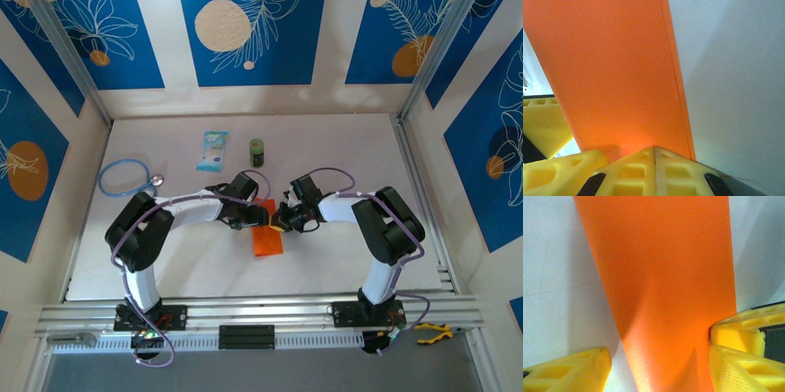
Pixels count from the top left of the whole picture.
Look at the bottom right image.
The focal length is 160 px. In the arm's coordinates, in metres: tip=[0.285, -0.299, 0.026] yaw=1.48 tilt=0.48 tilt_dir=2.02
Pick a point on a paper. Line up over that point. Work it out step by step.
Paper: pixel (662, 290)
Going straight down, the gripper lands at: (650, 345)
Gap right in the image ~ 0.009 m
Gap up in the image ~ 0.035 m
Image right, in the arm's axes = (cos(yaw), sin(yaw)) = (cos(1.48), sin(1.48)) = (0.091, 0.996)
Image up, in the arm's axes = (-sin(yaw), cos(yaw)) = (-0.996, 0.091)
Move = gap right * image right + gap up * image up = 0.009 * (0.091, 0.996) + 0.035 * (-0.996, 0.091) = (-0.034, 0.012) m
Goal = tip + move = (0.285, -0.299) + (-0.034, 0.012) = (0.251, -0.287) m
Length of the move = sqrt((-0.034)**2 + 0.012**2) = 0.036 m
Lined up before the move (within 0.02 m)? 0.036 >= 0.02, so no
